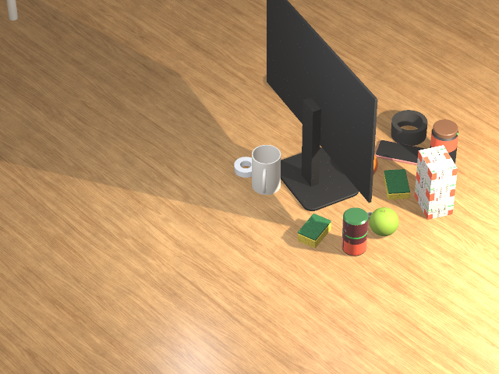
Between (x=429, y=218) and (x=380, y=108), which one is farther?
(x=380, y=108)

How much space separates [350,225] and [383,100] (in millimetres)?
665

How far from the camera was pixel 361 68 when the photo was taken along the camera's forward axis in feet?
15.632

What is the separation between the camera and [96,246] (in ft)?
13.843

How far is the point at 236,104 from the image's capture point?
4.647m

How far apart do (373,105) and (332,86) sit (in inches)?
8.51

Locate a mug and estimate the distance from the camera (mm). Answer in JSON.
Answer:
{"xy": [266, 169], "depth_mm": 4294}

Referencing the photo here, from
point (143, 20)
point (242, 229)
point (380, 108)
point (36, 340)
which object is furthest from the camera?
point (143, 20)

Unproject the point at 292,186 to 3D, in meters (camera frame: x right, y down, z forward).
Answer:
(0.119, -0.001, 4.370)

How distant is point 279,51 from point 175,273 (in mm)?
680

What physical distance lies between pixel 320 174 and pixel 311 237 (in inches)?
10.78

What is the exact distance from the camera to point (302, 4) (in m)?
5.002

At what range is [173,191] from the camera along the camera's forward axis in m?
4.375

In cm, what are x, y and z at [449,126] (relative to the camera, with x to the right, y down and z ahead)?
(54.9, -16.6, 435.1)

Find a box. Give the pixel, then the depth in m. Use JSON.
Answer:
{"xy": [435, 182], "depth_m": 4.194}

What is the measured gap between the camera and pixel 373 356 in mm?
3930

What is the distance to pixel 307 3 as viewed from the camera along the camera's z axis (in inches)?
197.05

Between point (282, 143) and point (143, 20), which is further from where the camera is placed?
point (143, 20)

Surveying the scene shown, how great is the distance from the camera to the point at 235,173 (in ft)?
14.514
